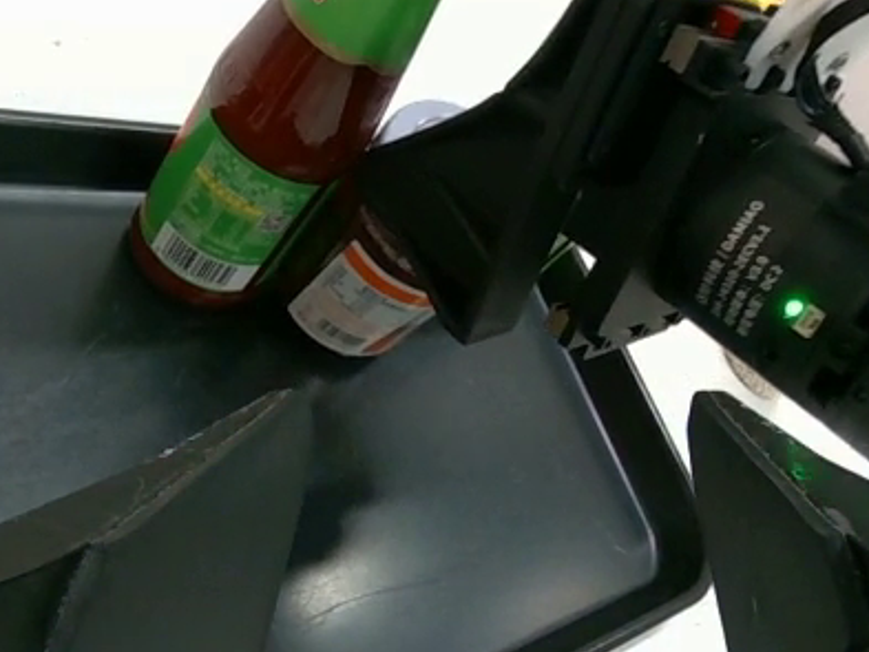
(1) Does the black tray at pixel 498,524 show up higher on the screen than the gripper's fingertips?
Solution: no
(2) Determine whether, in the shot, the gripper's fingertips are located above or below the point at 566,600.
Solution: above
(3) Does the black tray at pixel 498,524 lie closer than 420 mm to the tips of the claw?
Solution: yes
